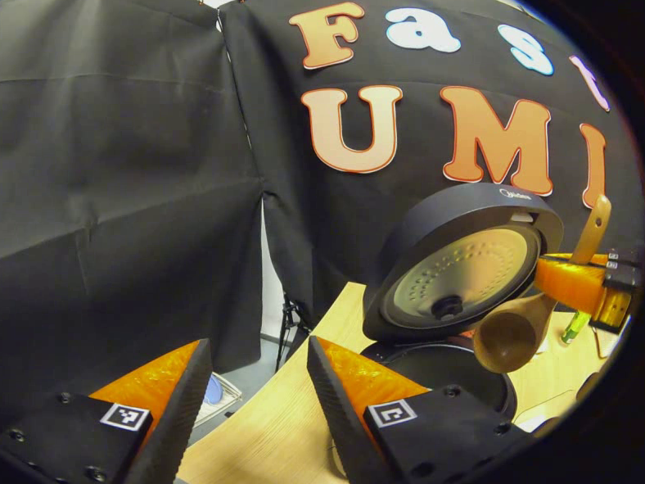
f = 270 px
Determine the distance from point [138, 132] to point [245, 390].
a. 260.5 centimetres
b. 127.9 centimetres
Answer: b.
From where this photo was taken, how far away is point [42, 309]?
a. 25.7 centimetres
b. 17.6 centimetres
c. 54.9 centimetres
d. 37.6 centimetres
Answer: a.
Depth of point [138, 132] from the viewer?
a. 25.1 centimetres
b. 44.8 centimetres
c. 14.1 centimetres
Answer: b.
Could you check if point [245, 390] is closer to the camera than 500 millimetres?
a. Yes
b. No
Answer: b.
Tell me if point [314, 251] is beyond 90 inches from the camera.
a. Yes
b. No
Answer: b.
